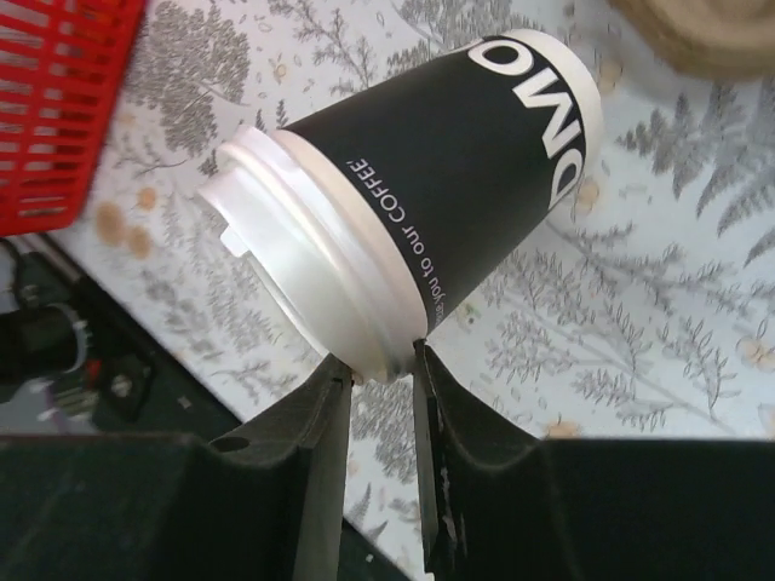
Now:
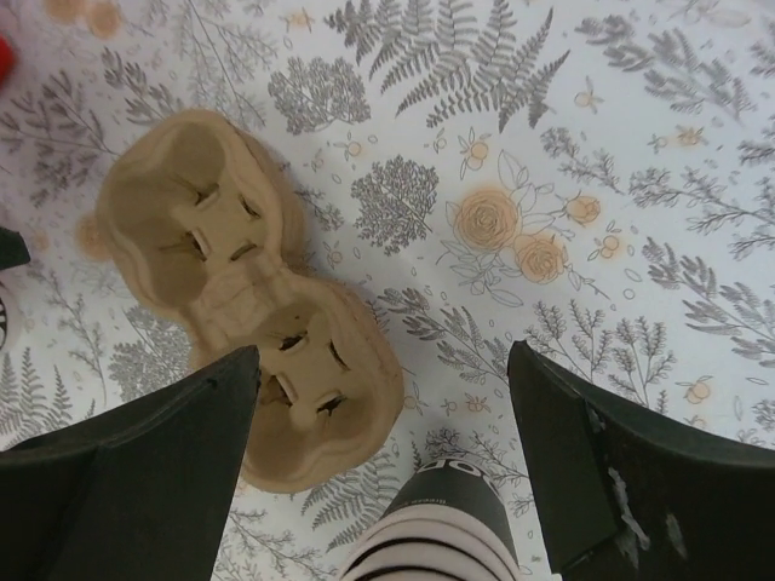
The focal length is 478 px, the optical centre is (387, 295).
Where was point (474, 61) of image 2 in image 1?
out of view
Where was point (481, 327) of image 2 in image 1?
out of view
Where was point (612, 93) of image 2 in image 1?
out of view
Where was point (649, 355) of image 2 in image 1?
out of view
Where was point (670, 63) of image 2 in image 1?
out of view
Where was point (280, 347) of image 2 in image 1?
out of view
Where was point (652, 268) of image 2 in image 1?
out of view
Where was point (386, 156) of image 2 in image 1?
out of view
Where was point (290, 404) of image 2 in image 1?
out of view
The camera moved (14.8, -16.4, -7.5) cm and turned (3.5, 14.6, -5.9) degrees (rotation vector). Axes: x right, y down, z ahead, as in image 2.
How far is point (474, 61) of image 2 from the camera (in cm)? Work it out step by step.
Match in image 1: out of view, so can't triangulate
Depth by eye ≈ 29.5 cm
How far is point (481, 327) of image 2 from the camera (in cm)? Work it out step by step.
Match in image 1: out of view, so can't triangulate
Depth by eye ≈ 30.0 cm
